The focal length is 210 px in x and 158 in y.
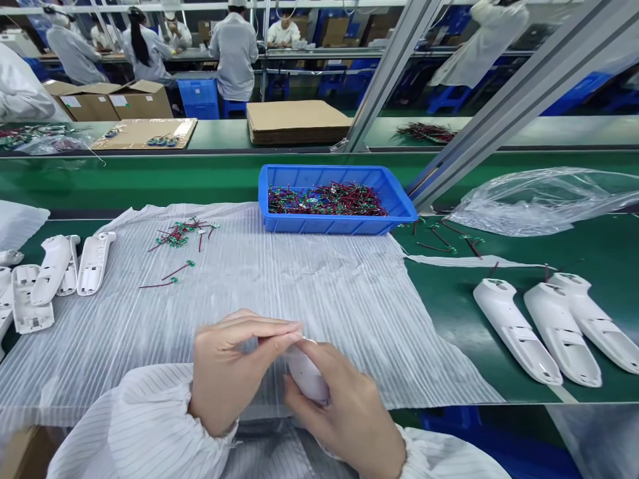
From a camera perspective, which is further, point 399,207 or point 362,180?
point 362,180

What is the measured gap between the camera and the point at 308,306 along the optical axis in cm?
30.6

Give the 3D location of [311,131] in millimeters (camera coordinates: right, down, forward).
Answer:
(-27, -431, 650)

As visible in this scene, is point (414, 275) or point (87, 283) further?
point (414, 275)

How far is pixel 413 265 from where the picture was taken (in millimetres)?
408

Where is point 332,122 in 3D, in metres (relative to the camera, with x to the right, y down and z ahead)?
(0.032, -0.457, 0.662)

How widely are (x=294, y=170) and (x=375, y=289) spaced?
0.316m

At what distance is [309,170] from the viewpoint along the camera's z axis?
0.435 meters

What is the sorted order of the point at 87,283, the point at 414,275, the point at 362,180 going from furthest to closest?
the point at 362,180
the point at 414,275
the point at 87,283

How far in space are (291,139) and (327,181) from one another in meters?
0.329

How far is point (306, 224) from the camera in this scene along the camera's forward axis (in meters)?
0.374

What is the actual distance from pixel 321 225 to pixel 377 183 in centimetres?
18.4

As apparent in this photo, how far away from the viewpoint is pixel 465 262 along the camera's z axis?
1.453 feet

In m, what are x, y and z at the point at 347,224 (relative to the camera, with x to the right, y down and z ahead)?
(0.041, -0.035, 0.389)

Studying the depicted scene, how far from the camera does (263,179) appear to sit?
36.7 centimetres

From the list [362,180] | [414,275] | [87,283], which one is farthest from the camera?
[362,180]

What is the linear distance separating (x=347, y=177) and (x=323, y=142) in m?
0.343

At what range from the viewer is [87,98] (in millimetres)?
898

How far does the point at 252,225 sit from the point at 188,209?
13.1 cm

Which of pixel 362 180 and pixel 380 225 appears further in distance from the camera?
pixel 362 180

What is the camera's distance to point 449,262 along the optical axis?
433 mm

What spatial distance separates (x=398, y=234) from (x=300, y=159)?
0.423m

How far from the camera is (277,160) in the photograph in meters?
0.645
